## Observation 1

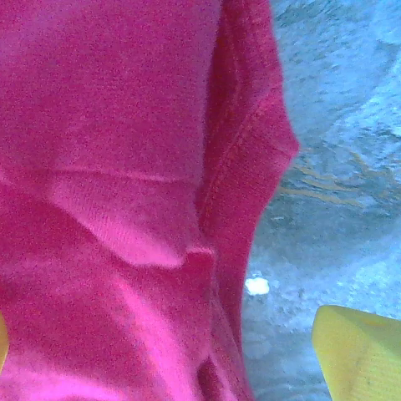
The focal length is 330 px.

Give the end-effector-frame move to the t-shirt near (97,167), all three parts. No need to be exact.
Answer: Left: 2 cm / up: 5 cm / forward: 1 cm.
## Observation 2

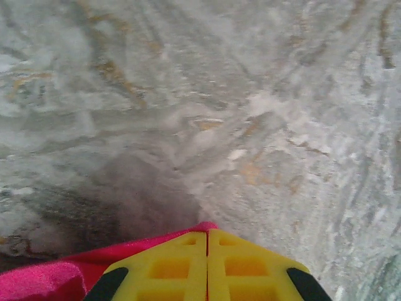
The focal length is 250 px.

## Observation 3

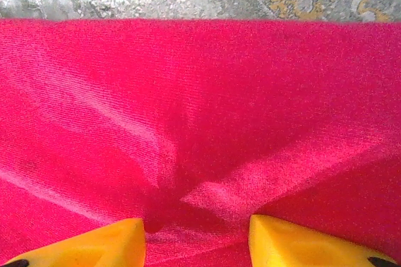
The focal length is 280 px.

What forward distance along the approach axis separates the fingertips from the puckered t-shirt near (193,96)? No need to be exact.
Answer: About 1 cm.
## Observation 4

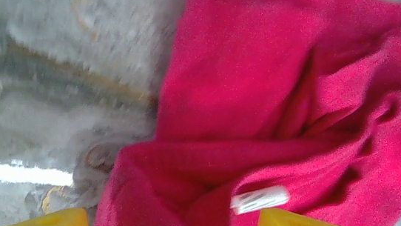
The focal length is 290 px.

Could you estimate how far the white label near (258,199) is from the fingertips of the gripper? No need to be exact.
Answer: About 6 cm.
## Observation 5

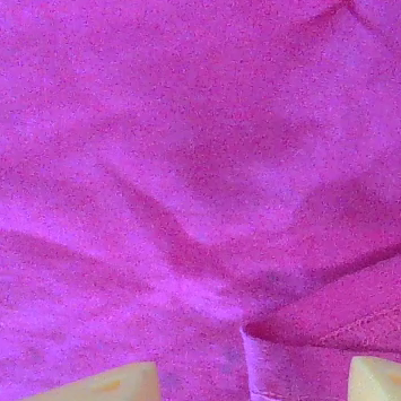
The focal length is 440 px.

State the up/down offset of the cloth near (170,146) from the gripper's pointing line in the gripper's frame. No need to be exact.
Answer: Up: 3 cm.
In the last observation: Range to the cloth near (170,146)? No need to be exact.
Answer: About 14 cm.
